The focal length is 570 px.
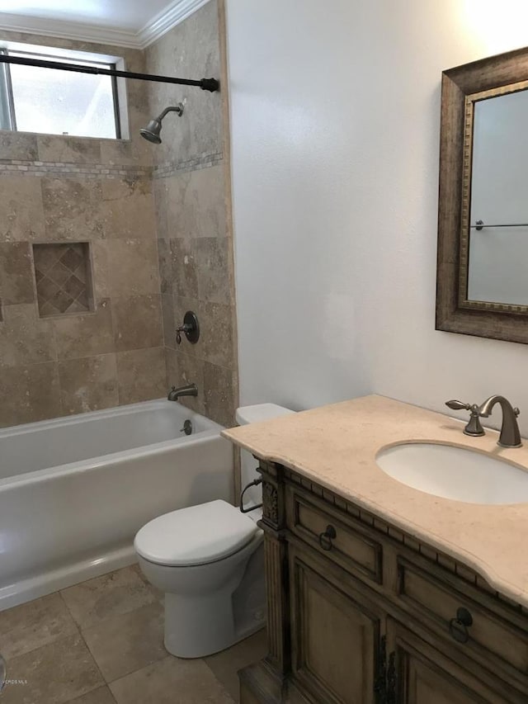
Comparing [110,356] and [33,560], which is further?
[110,356]

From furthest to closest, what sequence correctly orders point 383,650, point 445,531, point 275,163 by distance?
1. point 275,163
2. point 383,650
3. point 445,531

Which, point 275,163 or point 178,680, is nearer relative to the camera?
point 178,680

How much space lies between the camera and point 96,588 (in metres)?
2.46

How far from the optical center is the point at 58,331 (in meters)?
3.19

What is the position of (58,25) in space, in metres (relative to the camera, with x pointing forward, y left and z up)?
(2.91, 1.05, 1.66)

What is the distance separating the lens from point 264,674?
1.69 metres

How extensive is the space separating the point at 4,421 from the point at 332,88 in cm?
236

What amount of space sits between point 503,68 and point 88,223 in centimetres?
235

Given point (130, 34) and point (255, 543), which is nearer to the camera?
point (255, 543)

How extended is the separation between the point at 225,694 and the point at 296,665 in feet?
1.35

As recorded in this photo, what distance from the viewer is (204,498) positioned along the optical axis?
2.84m

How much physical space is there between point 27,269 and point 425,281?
218 centimetres

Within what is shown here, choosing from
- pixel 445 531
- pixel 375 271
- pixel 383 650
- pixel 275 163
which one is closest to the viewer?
pixel 445 531

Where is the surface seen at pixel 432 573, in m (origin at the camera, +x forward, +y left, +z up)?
(1.12, -0.33, -0.43)

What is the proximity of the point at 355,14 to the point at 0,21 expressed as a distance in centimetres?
194

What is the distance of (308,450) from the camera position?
1455 millimetres

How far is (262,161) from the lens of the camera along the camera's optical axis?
2373mm

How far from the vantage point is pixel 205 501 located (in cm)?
285

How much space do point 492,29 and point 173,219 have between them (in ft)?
6.66

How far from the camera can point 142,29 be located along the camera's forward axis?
10.0 ft

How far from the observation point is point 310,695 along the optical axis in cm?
155

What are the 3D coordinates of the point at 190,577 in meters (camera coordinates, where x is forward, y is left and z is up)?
(1.91, 0.24, -0.75)
